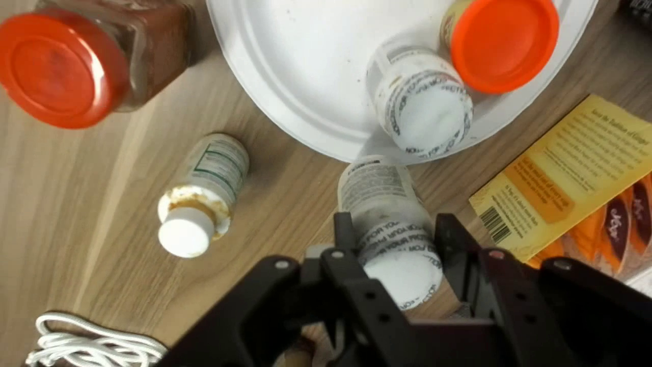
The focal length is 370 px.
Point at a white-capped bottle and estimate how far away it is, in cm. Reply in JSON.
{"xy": [203, 189], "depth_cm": 20.8}
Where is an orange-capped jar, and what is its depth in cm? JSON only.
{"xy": [504, 41], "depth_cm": 18.6}
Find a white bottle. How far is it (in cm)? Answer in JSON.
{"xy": [428, 112], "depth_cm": 17.4}
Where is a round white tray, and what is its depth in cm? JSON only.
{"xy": [285, 67], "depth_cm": 23.6}
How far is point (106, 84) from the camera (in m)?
0.144
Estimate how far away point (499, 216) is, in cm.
26.5
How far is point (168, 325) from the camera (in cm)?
38.5
